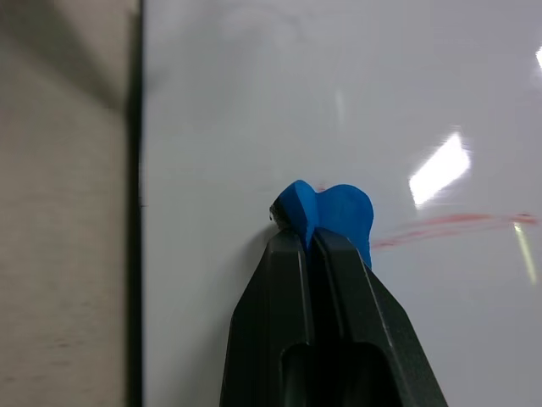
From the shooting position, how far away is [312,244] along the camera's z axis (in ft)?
0.279

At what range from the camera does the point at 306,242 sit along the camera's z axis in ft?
0.283

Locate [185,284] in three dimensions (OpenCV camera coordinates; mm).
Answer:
(-26, 26, 106)

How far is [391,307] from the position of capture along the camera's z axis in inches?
2.56

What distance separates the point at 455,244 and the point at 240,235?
7.1cm

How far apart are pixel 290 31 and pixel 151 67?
6.5 centimetres

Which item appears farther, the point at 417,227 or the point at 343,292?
the point at 417,227

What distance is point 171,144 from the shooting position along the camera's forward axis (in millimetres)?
131

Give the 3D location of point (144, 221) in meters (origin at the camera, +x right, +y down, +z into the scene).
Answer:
(-0.044, 0.007, 0.119)

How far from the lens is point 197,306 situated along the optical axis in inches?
4.04

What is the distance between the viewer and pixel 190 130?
0.132m

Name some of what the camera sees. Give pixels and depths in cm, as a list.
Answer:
- eraser [335, 209]: 10.3 cm

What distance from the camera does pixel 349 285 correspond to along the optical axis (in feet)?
0.216

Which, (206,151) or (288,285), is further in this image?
(206,151)

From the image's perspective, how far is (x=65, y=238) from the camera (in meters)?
0.109

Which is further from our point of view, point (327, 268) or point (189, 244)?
point (189, 244)
